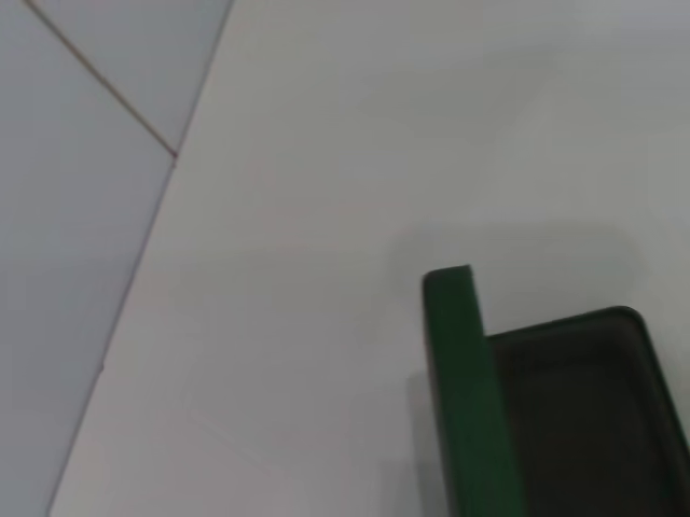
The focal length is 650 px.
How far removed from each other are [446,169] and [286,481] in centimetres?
16.2

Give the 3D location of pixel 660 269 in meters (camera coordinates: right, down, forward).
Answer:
(0.125, 0.003, 0.256)

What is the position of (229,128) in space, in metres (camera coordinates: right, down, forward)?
(-0.066, -0.080, 0.397)

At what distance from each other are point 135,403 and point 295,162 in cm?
15.1

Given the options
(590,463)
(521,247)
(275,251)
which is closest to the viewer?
(590,463)

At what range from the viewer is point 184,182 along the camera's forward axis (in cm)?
38.8

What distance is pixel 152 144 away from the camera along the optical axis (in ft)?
1.249

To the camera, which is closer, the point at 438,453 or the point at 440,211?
the point at 438,453

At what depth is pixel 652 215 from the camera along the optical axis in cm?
26.8

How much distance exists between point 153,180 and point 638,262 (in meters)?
0.259

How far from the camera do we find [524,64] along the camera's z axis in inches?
13.11

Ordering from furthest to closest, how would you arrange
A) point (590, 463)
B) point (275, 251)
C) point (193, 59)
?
1. point (193, 59)
2. point (275, 251)
3. point (590, 463)

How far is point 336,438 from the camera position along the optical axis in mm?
275

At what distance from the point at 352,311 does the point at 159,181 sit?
0.156m

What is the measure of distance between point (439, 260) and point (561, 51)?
126 millimetres

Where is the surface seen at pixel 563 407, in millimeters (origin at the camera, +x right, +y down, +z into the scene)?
(83, 54, 244)

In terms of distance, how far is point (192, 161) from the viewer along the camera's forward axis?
0.394 m

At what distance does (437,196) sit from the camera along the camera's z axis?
314 millimetres

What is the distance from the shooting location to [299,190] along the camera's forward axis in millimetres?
351

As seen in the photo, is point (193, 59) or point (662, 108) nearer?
point (662, 108)

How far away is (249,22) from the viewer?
0.439m

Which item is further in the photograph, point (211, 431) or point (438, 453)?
point (211, 431)
